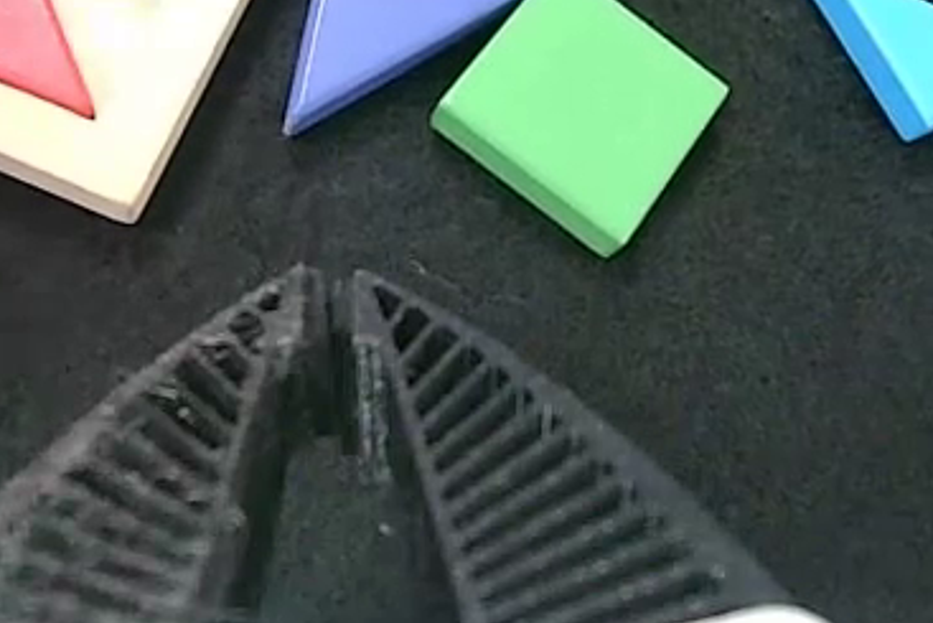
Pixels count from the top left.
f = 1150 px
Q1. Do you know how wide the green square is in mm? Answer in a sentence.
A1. The breadth of the green square is about 35 mm.

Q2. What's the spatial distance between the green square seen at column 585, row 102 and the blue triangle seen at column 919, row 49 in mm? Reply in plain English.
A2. Straight-line distance, the green square to the blue triangle: 64 mm.

